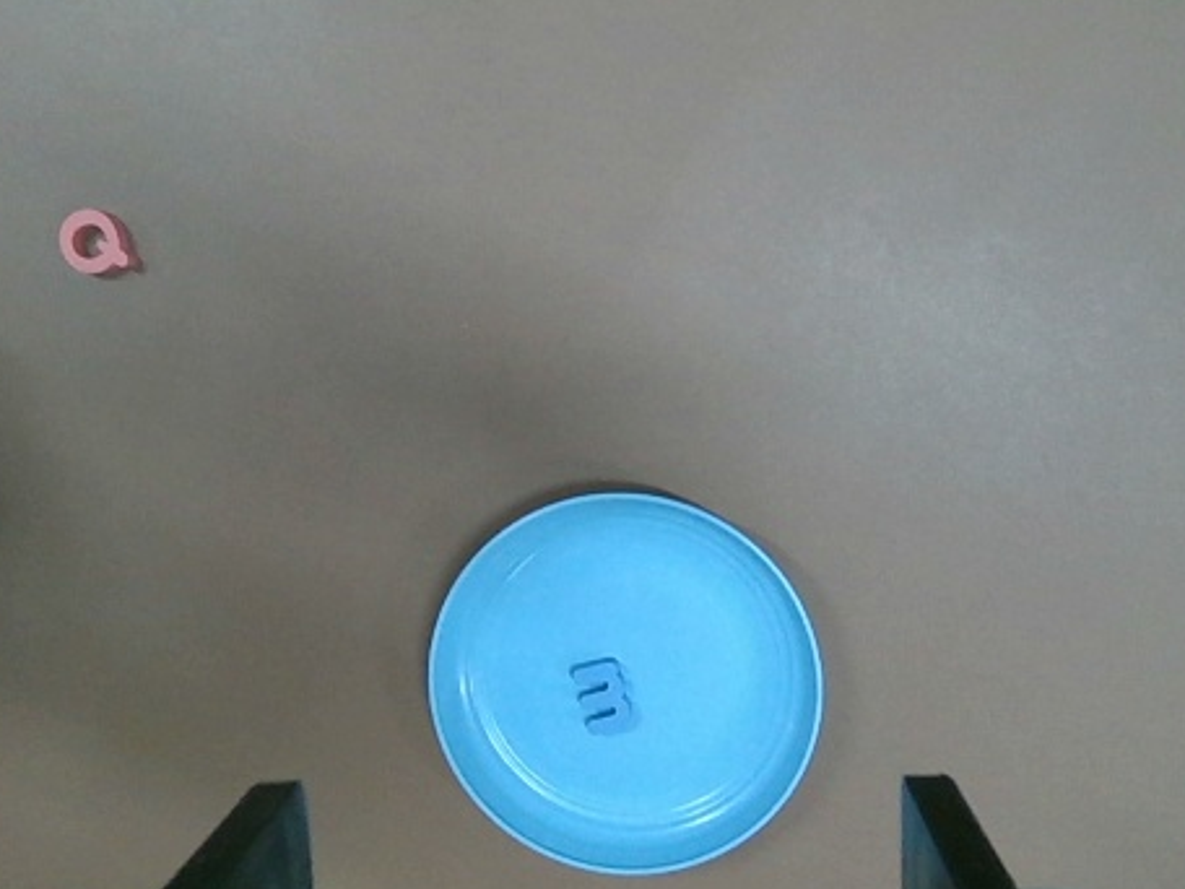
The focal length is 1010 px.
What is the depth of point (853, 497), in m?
0.50
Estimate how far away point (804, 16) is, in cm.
47.8
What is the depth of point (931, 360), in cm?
49.1
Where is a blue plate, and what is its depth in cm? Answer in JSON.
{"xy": [513, 656], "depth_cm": 51.7}
